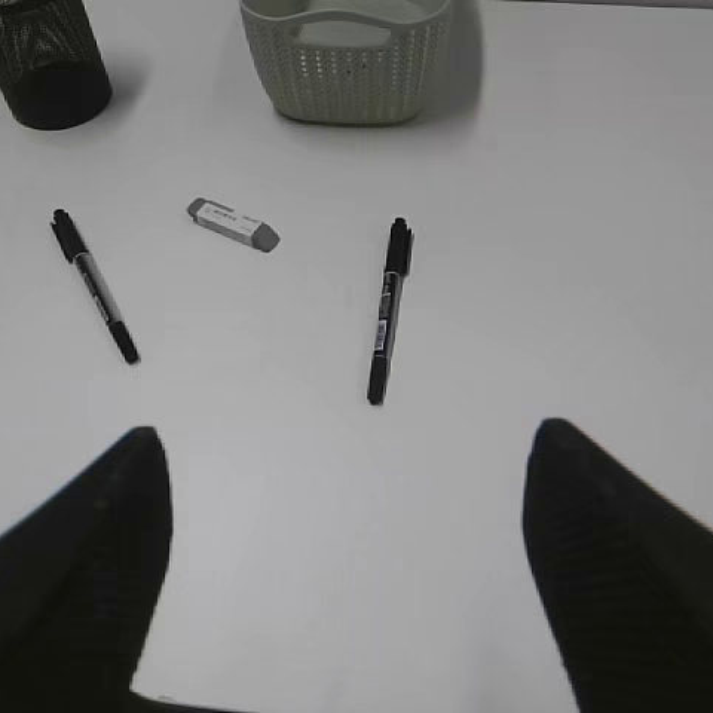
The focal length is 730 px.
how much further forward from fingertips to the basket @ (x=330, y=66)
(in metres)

0.423

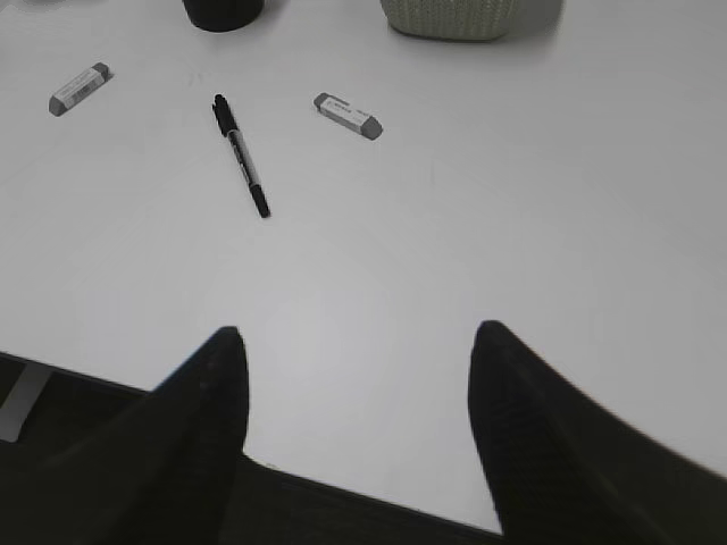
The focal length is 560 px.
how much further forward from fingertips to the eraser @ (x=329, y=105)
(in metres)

0.380

